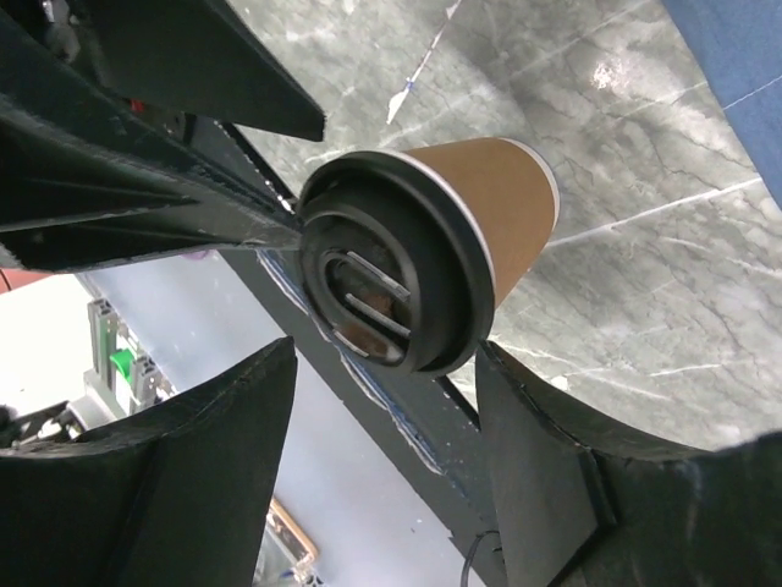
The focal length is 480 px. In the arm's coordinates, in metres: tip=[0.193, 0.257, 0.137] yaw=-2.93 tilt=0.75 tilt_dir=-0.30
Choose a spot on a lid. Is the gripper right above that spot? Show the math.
Lid: pixel (391, 281)
Where the gripper would land: (409, 331)
Gap right in the image ~ -0.010 m
Gap up in the image ~ 0.014 m
Image right, in the arm's axes = (cos(yaw), sin(yaw)) = (cos(-2.93), sin(-2.93)) = (-0.978, -0.210)
Image up, in the arm's axes = (-sin(yaw), cos(yaw)) = (0.210, -0.978)
Move = gap right * image right + gap up * image up = -0.010 * (-0.978, -0.210) + 0.014 * (0.210, -0.978) = (0.013, -0.012) m
New position = tip + move = (0.193, 0.257) + (0.013, -0.012) = (0.206, 0.245) m
Length of the move = sqrt(0.013**2 + (-0.012)**2) = 0.018 m
Lined up (within 0.02 m)? 0.018 < 0.02, so yes
